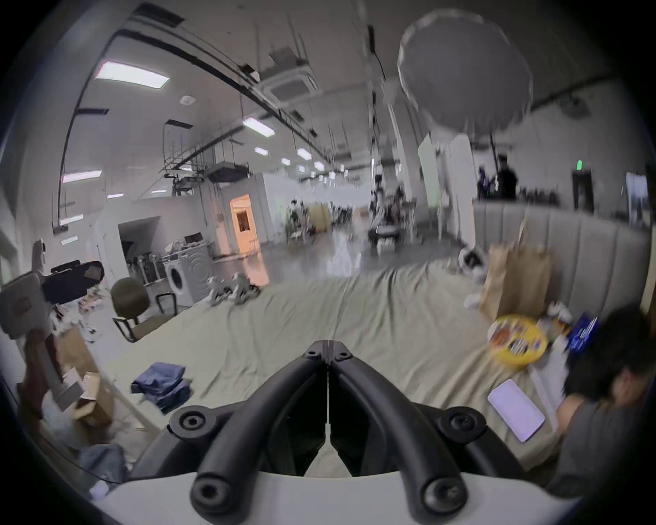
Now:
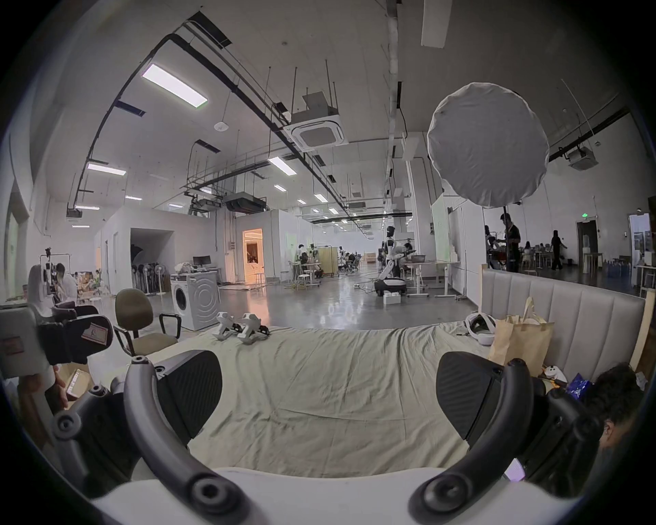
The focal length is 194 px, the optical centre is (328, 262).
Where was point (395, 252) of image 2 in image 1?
[384, 198]
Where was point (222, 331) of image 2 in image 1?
[215, 296]
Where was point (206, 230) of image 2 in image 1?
[193, 207]
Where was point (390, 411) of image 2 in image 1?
[381, 351]
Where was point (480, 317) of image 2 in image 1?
[474, 252]
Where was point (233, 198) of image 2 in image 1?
[215, 170]
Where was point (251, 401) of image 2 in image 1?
[240, 357]
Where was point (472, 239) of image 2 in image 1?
[462, 181]
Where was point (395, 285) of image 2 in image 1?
[387, 232]
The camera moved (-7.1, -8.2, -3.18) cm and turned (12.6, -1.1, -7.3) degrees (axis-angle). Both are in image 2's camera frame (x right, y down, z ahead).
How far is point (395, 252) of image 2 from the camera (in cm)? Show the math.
Same point in image 1: (384, 198)
Lens distortion: small
Without the rotation = (384, 198) rotated by (-12.6, 1.1, 7.3) degrees = (390, 250)
Shift in x = 390 - 395 = -5 px, too small to triangulate
Estimated depth ≈ 410.0 cm
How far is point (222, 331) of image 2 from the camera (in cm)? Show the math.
Same point in image 1: (215, 296)
Lens distortion: too large to triangulate
Estimated depth ≈ 112.8 cm
